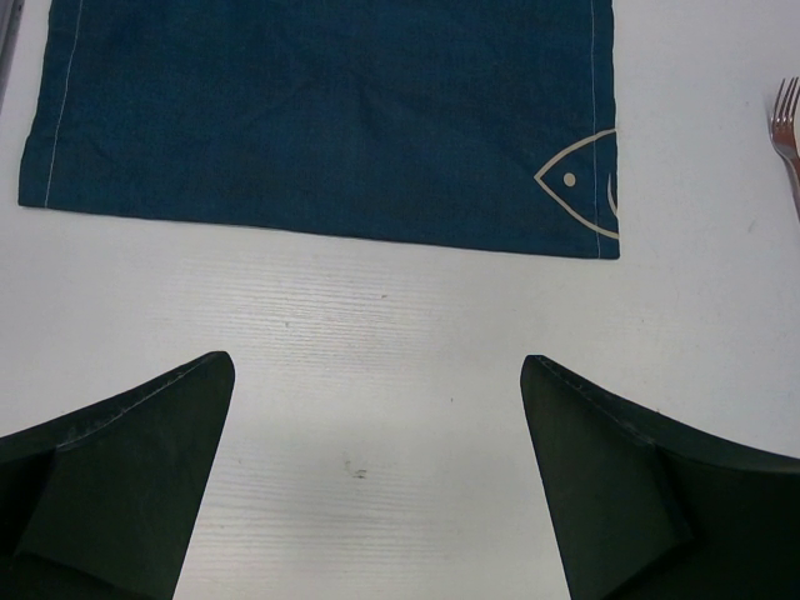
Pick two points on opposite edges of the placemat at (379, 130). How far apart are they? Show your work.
True size ~ 45.3 cm
Opposite edges: (31, 130), (609, 130)
Size in pixels = 609 - 31 = 578 px
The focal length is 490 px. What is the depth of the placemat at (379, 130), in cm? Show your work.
Distance from the camera = focal length * true size / size in pixels = 490 * 45.3 / 578 = 38.4 cm
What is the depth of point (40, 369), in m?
0.33
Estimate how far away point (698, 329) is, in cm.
39.8
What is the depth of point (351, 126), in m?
0.38
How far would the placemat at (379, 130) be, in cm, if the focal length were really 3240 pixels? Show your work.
Distance from the camera = focal length * true size / size in pixels = 3240 * 45.3 / 578 = 253.9 cm
